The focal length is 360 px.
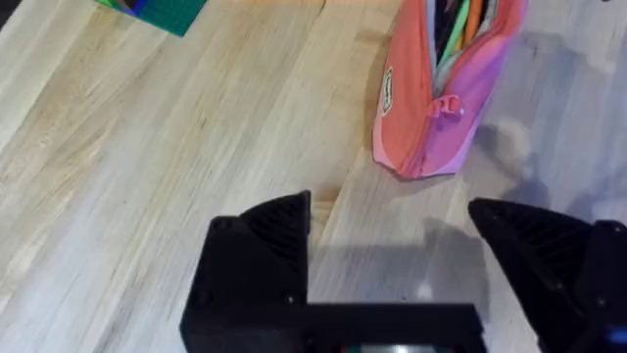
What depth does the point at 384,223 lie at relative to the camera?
30.8 cm

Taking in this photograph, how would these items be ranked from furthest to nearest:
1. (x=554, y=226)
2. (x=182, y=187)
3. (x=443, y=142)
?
(x=182, y=187), (x=443, y=142), (x=554, y=226)

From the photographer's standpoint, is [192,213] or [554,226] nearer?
[554,226]

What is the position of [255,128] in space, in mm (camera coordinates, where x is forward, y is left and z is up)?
(338, 53, 49)

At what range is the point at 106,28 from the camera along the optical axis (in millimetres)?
379

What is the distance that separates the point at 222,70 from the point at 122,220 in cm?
17.1

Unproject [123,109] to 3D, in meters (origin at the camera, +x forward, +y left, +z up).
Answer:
(0.352, 0.184, 0.070)

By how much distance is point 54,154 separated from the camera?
0.34m

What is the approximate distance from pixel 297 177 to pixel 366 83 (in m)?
0.11

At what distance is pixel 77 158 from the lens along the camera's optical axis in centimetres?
34.2

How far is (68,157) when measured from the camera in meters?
0.34

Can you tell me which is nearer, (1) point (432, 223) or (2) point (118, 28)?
(1) point (432, 223)

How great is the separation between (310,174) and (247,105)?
0.09 m

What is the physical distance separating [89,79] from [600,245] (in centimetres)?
42.7

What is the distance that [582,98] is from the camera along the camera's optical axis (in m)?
0.33

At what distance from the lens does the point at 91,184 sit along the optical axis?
333 millimetres

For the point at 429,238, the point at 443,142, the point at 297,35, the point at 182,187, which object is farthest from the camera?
the point at 297,35

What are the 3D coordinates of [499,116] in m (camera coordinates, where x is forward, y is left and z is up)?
(0.327, -0.173, 0.059)

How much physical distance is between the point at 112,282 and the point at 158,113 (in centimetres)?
16.1

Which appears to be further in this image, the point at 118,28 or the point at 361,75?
the point at 118,28

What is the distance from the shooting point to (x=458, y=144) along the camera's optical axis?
0.28 m

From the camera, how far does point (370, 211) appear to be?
1.021ft

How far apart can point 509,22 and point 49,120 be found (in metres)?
0.42
